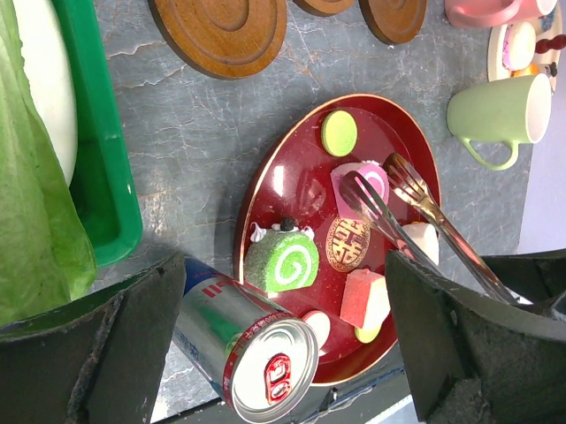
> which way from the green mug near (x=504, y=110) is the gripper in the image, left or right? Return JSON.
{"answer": "left"}
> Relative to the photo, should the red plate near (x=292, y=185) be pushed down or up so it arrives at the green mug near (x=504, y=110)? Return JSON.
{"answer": "up"}
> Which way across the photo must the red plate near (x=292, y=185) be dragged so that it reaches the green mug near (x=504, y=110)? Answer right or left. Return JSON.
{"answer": "right"}
